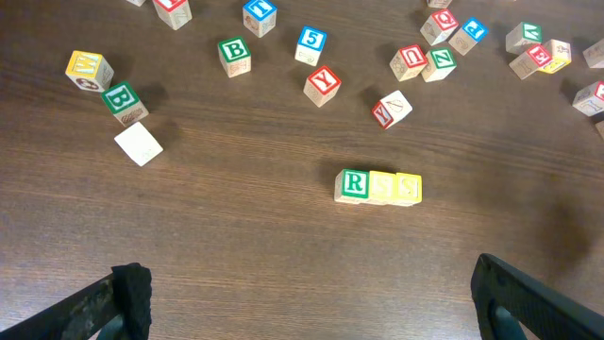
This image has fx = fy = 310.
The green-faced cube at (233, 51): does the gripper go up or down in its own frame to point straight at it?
Shift up.
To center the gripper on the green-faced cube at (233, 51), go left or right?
For the green-faced cube at (233, 51), it's left.
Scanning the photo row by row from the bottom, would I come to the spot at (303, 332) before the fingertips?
Yes.
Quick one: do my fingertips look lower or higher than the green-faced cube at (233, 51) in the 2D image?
The fingertips are lower in the 2D image.
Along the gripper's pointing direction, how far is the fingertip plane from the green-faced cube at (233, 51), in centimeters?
That'd be 30.9cm.
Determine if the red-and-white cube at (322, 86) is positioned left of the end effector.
No.
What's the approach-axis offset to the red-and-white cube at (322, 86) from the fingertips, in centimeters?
Roughly 29.5cm ahead of the tips.
